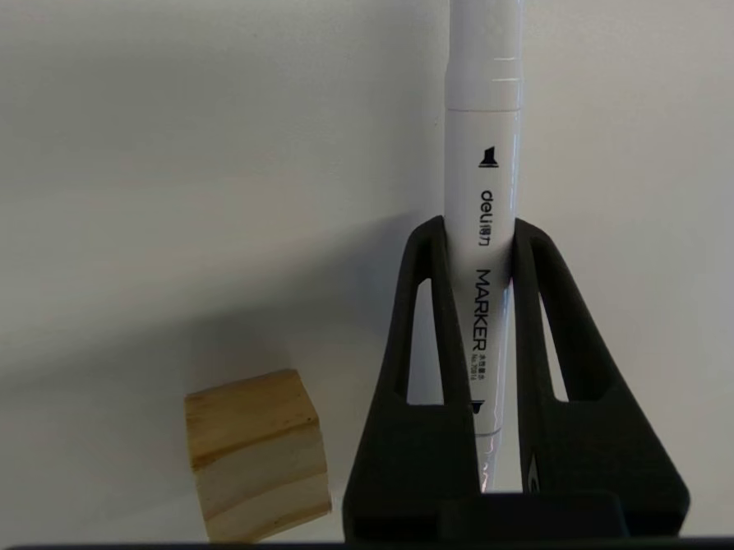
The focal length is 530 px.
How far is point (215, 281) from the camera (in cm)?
11.7
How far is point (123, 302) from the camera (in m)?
0.11
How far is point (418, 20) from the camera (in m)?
0.12
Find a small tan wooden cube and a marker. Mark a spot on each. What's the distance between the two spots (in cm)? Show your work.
Small tan wooden cube: pixel (254, 433), depth ~ 10.8 cm
Marker: pixel (484, 70), depth ~ 10.2 cm
Difference across the image ~ 8.6 cm
Depth difference = 10.8 - 10.2 = 0.6 cm
Straight-line distance = sqrt(difference across the image**2 + depth difference**2) = sqrt(8.6**2 + 0.6**2) = 8.6 cm
